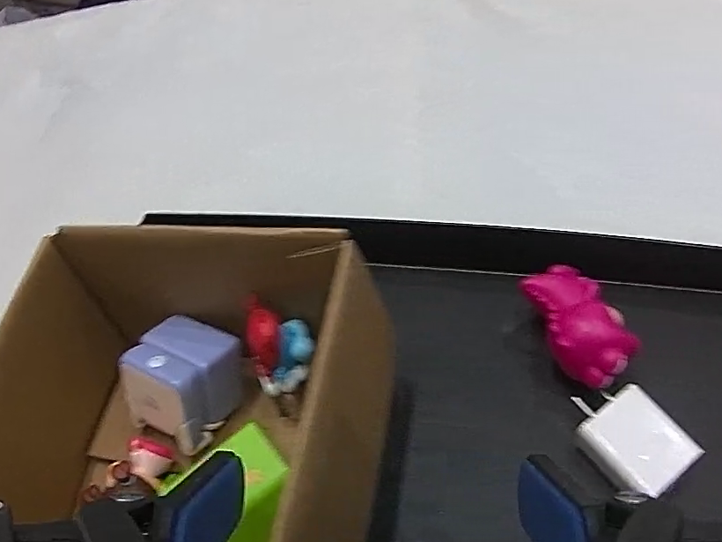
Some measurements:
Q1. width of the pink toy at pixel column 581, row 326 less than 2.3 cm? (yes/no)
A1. No

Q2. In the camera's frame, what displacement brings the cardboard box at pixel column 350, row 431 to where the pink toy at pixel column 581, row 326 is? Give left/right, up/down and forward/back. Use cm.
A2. 10.2 cm right, 3.8 cm up, 4.5 cm forward

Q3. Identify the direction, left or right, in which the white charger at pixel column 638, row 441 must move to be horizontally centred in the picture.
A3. Left

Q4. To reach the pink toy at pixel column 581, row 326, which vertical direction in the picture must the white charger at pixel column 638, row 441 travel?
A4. Up

